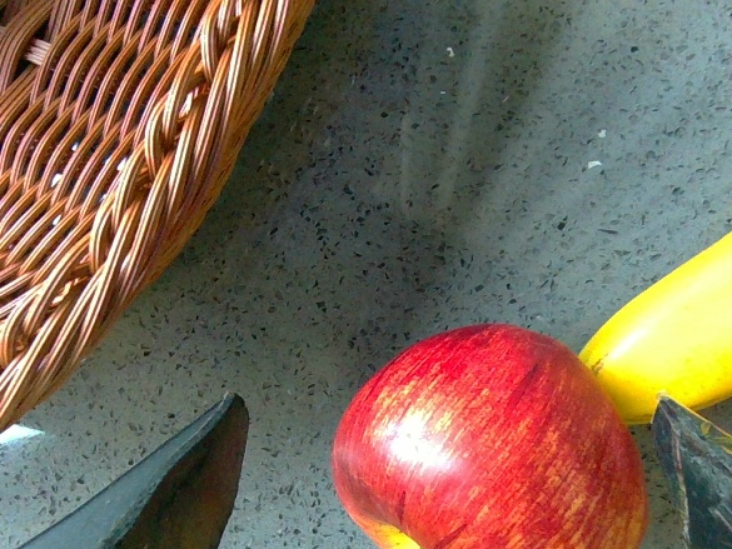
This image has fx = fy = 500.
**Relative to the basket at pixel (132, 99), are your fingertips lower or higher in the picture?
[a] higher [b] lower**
[b]

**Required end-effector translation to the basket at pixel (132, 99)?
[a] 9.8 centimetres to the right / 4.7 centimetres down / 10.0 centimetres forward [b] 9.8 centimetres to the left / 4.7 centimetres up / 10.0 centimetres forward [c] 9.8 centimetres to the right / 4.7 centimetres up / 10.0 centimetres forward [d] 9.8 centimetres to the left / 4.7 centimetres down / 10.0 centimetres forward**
[b]

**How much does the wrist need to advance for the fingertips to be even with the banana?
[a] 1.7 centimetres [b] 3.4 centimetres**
[b]

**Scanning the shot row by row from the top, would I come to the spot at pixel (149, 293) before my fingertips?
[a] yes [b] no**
[a]

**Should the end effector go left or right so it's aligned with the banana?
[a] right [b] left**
[a]

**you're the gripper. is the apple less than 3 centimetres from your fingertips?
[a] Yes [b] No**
[a]

